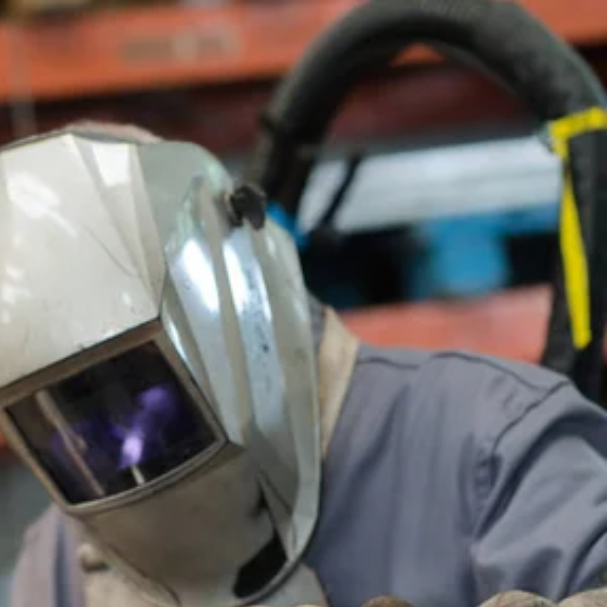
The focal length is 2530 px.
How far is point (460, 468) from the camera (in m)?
1.63
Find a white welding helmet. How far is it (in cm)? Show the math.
Location: (142, 354)
Endpoints: (24, 142), (269, 591)
Size in pixels = √((269 - 24)² + (591 - 142)²) = 511 px
Real size ≈ 33.1 cm
Depth = focal length × real size / size in pixels = 2530 × 33.1 / 511 = 163.9 cm
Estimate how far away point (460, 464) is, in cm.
163.1
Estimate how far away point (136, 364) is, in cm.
161.5
